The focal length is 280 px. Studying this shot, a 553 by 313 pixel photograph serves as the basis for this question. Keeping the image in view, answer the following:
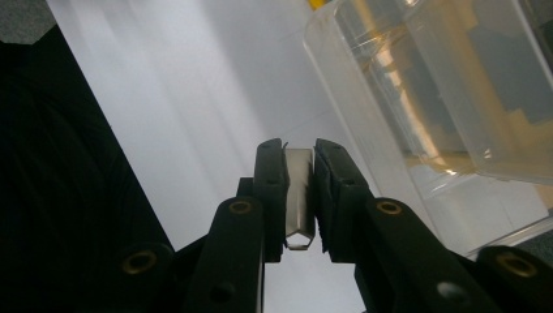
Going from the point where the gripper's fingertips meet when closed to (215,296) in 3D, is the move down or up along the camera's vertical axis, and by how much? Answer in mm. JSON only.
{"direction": "down", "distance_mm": 17}

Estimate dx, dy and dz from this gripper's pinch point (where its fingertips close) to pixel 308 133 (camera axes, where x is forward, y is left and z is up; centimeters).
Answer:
(29.0, -3.8, 4.2)

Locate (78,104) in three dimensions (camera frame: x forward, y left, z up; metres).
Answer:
(0.472, 0.330, 0.088)

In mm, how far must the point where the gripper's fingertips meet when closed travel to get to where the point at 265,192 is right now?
35

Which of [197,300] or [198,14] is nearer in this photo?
[197,300]

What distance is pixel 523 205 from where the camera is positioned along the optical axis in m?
0.399

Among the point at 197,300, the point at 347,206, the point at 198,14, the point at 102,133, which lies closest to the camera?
the point at 197,300

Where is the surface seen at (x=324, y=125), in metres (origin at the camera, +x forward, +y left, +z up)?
(0.402, -0.069, 0.045)

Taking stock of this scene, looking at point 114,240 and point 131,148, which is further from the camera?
point 114,240

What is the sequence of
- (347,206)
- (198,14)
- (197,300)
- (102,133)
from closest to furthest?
(197,300)
(347,206)
(198,14)
(102,133)

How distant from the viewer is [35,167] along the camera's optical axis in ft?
1.345

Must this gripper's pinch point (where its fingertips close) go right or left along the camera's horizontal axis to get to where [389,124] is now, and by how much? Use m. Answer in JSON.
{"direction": "right", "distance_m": 0.137}

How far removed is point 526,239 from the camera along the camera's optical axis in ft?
1.328

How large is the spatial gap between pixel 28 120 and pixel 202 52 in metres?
0.293

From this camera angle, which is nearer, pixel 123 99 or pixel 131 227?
pixel 123 99

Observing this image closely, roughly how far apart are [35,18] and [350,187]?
1.473 m

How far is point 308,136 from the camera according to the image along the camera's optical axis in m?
0.403

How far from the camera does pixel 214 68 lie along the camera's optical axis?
0.403 meters

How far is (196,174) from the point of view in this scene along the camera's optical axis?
1.336 ft

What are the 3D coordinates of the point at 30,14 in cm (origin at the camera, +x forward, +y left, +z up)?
(107.9, 93.6, 54.5)

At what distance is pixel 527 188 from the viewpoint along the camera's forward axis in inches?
15.68

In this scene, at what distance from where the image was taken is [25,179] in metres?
0.397

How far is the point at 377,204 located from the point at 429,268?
23mm

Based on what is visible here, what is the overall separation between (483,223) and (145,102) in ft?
1.681

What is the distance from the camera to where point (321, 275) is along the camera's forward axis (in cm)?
40.8

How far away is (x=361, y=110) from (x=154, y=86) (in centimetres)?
29.2

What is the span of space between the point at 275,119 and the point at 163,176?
18.1 centimetres
